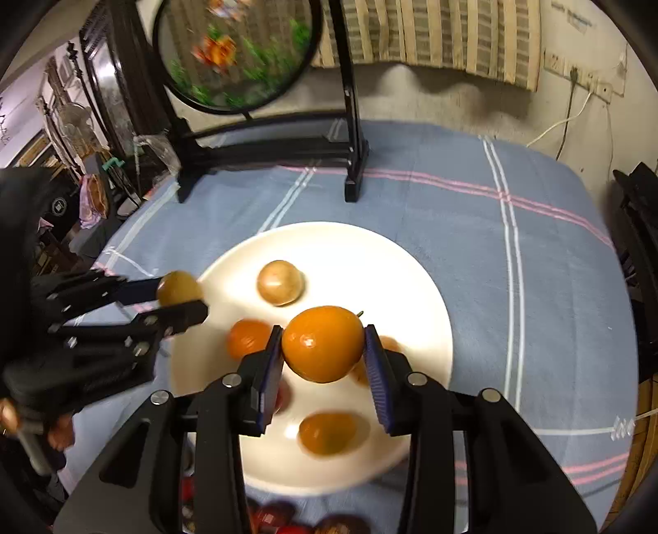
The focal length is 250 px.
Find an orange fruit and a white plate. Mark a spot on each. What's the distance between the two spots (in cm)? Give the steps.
Orange fruit: pixel (323, 340), depth ≈ 10.0 cm
White plate: pixel (353, 268), depth ≈ 25.2 cm
Gap in the image plane ≈ 4.1 cm
Depth gap = 25.2 - 10.0 = 15.2 cm
Straight-line distance = √(gap in the image plane² + depth gap²) = √(4.1² + 15.2²) = 15.7 cm
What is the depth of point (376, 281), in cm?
23.8
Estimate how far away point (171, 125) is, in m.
0.360
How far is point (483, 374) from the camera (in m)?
0.173
